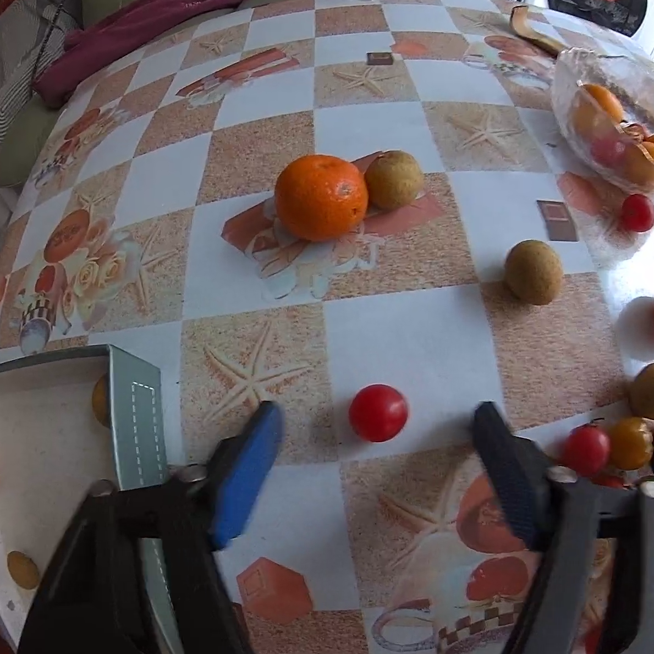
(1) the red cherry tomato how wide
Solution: The span of the red cherry tomato from edge to edge is 1.9 cm.
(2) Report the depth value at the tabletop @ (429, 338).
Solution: From the look of it, the tabletop is 13.2 cm from the camera.
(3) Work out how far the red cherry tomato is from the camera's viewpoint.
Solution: The depth at the red cherry tomato is 10.7 cm.
